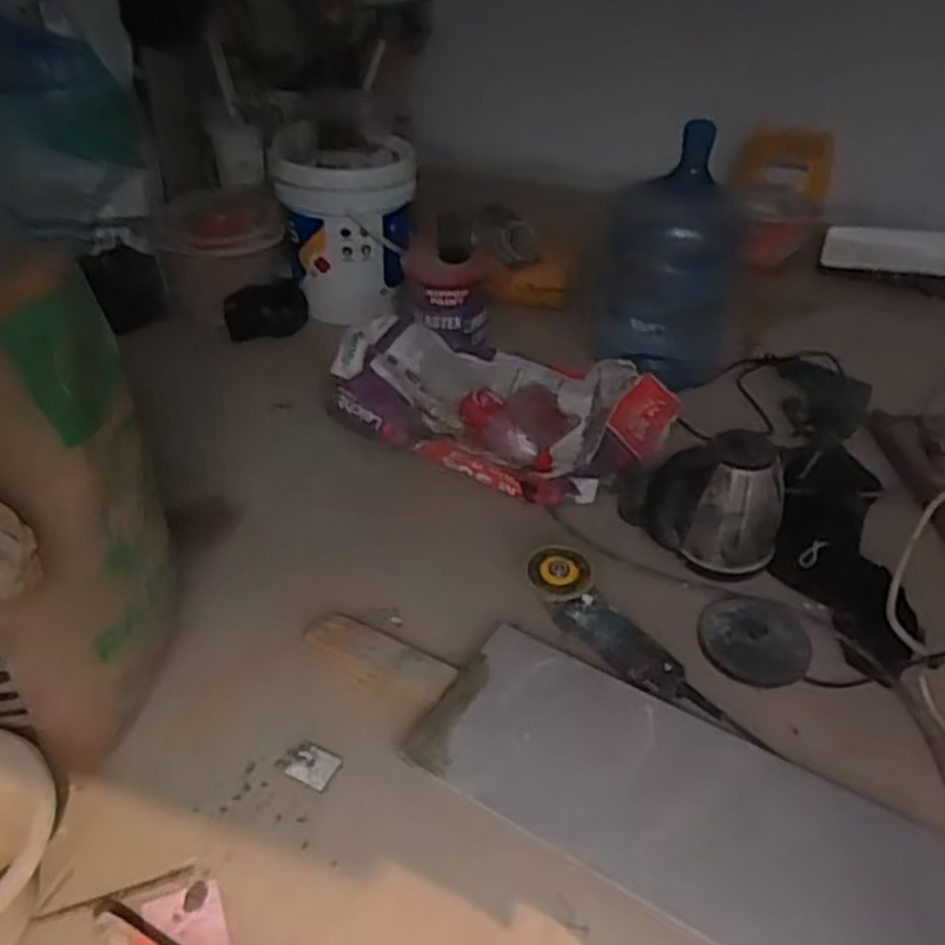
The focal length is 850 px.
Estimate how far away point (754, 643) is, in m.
1.19
